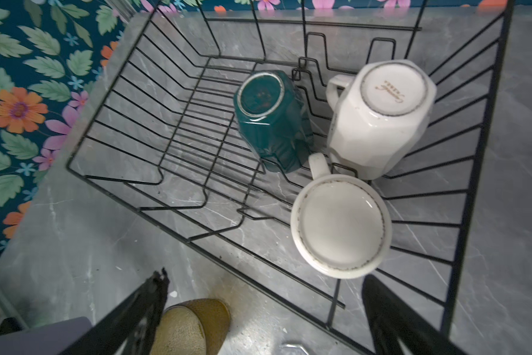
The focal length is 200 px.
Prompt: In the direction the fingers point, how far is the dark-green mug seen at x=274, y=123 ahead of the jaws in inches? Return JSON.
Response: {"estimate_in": 4.8}

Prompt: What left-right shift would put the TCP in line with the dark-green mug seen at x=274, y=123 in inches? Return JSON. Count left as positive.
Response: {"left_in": -0.6}

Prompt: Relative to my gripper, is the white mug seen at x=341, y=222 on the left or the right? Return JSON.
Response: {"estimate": "right"}

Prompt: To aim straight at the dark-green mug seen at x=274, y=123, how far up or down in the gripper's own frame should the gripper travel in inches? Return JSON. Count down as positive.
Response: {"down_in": -1.6}

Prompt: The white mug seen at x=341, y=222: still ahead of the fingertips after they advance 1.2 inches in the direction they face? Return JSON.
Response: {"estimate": true}

